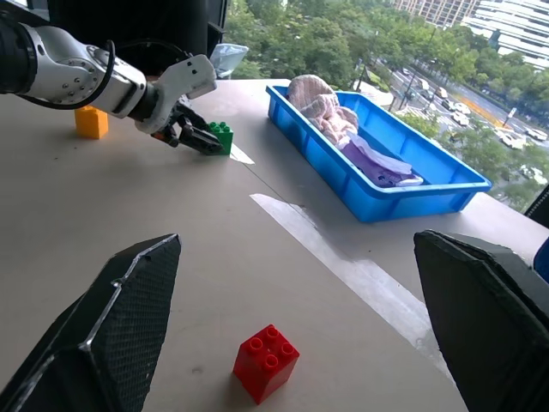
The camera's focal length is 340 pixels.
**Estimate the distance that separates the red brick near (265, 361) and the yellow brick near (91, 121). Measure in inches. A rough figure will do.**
15 inches

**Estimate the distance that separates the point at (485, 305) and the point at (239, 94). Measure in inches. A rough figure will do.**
27 inches

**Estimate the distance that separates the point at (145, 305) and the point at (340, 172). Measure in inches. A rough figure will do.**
16 inches

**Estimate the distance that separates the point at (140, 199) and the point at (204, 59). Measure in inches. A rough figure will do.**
7 inches

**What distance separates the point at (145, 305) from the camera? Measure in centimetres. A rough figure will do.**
8 centimetres

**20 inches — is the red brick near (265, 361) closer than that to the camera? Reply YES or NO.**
YES

